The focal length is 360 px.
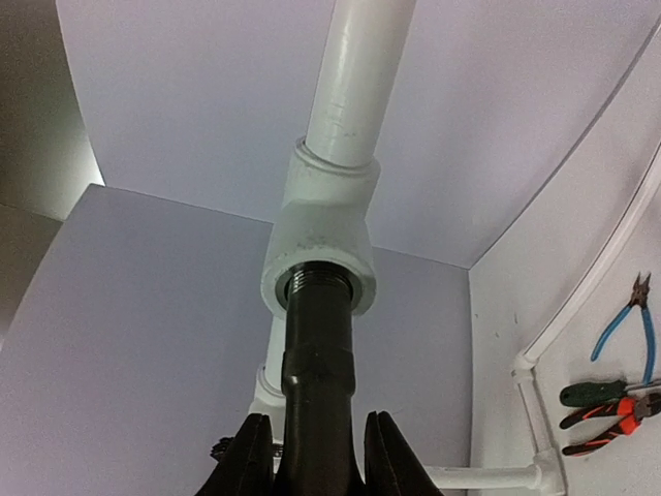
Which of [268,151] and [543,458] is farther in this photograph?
[268,151]

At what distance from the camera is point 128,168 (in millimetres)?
716

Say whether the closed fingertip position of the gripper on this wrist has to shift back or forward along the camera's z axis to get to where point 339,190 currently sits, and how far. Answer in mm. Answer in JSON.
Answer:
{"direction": "forward", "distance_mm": 23}

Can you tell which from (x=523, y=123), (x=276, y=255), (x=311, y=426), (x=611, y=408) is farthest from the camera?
(x=523, y=123)

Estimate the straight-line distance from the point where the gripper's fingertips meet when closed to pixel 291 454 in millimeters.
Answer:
25

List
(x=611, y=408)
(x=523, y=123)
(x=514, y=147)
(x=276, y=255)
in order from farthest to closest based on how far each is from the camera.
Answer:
(x=514, y=147), (x=523, y=123), (x=611, y=408), (x=276, y=255)

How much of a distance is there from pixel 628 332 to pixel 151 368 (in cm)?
73.0

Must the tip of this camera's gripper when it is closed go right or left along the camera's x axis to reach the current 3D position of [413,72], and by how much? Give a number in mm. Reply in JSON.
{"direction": "right", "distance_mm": 130}

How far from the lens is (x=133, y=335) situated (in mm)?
594

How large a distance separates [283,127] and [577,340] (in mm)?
560

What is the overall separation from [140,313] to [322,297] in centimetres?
64.2

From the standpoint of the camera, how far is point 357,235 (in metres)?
0.111

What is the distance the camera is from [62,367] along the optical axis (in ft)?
1.719

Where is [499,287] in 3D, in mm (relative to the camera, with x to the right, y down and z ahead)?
(344, 76, 634)

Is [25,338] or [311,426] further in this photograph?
[25,338]

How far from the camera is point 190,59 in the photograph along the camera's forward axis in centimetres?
48.4

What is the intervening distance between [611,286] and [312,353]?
1.481 feet

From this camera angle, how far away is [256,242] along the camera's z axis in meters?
0.757

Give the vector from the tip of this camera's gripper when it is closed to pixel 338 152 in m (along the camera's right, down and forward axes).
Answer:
(0.006, -0.083, 0.019)

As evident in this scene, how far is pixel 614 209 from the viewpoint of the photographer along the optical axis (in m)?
0.363

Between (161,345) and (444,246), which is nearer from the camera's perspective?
(161,345)

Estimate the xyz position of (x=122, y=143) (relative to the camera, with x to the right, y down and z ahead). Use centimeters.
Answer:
(-42.9, -22.5, 65.4)

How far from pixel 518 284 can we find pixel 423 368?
0.246 meters

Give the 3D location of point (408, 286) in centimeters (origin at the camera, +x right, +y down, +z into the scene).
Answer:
(18.6, 8.3, 75.7)

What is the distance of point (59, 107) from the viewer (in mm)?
660

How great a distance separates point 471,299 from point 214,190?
614mm

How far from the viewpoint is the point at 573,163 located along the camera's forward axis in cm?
46.2
